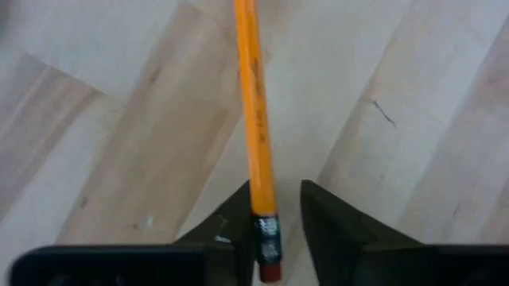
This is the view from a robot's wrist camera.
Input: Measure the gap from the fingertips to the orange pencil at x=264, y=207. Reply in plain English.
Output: roughly 3.4 cm
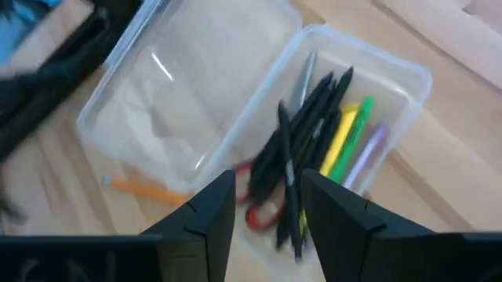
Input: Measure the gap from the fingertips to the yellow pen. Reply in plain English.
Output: roughly 16.6 cm
